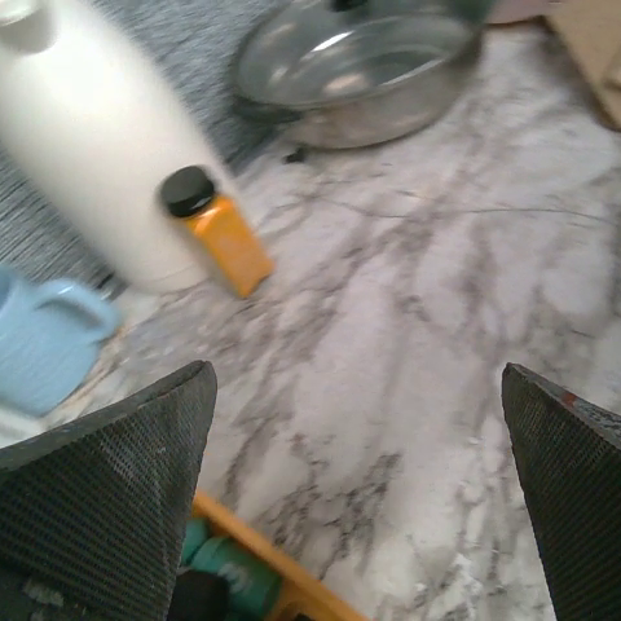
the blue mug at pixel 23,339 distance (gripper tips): 32.5cm
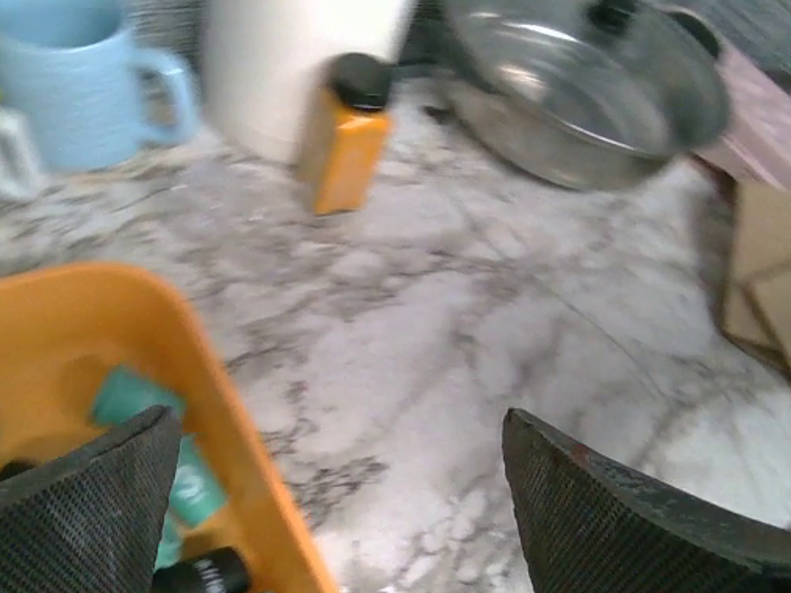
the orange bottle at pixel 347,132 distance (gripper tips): 28.2cm
